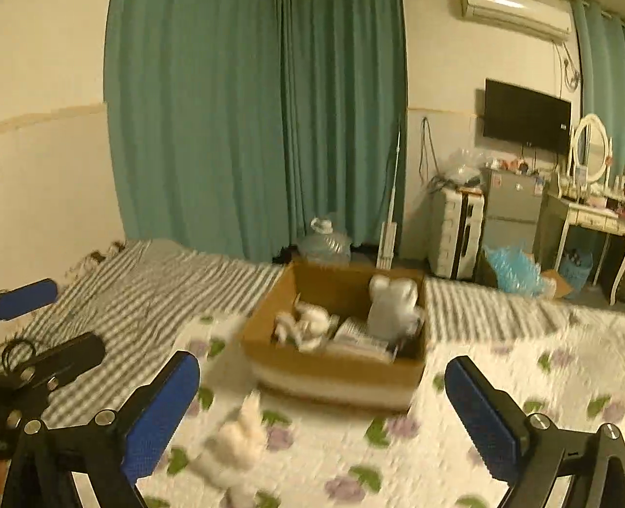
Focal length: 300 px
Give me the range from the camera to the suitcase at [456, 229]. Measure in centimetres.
168.0 cm
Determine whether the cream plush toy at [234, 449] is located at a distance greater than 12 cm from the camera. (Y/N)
Y
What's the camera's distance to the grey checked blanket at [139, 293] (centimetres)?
54.9 cm
